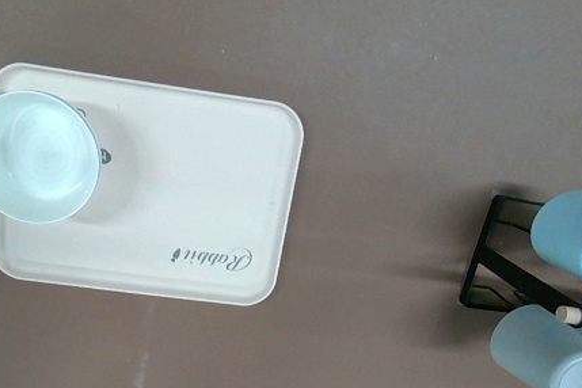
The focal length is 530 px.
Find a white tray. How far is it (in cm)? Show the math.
Pixel: (185, 217)
Opposite edges: (118, 291), (150, 84)
Size in pixels = √((150 − 118)² + (291 − 84)²) = 209 px
True size ≈ 22.1 cm
Distance = focal length × true size / size in pixels = 530 × 22.1 / 209 = 56.0 cm
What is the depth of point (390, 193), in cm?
56.1
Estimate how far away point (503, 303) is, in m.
0.606
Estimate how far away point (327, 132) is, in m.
0.535
